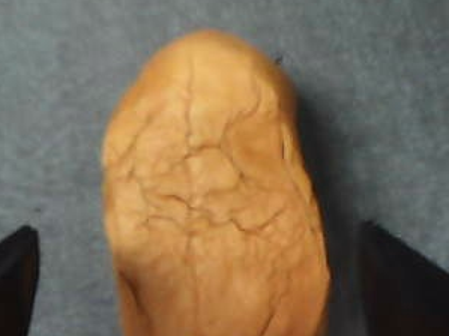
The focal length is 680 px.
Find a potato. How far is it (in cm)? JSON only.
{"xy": [212, 221], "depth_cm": 14.7}
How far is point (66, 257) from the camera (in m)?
0.190
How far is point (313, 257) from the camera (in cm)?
14.6
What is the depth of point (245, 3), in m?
0.208
